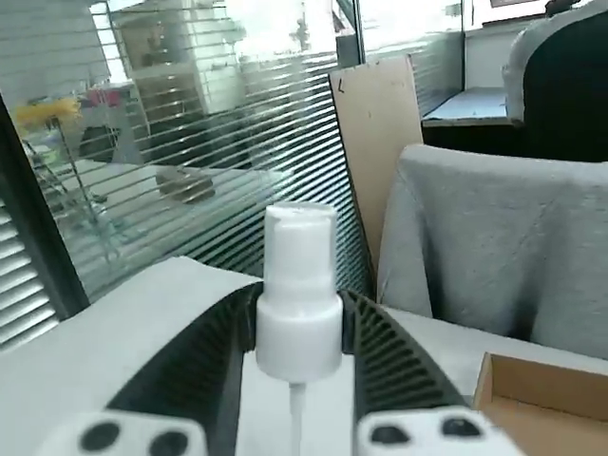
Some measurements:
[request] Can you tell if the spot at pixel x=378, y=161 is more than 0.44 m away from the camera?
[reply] yes
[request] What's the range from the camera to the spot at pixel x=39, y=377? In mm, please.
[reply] It's roughly 528 mm from the lens.
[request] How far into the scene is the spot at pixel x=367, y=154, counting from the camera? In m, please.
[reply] It's about 1.042 m away.
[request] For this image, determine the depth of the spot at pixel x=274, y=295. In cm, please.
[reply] Somewhere near 11.9 cm.
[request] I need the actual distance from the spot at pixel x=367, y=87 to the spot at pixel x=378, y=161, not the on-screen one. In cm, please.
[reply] Straight line: 17.8 cm.
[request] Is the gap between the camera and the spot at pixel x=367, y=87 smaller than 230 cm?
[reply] yes
